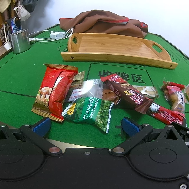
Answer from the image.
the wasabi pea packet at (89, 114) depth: 14 cm
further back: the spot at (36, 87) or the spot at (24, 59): The spot at (24, 59)
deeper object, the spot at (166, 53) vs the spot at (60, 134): The spot at (166, 53)
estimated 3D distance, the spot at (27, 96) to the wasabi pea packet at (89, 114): 13 cm
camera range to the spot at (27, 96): 19 cm
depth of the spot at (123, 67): 28 cm
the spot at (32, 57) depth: 31 cm
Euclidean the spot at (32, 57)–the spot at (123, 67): 29 cm
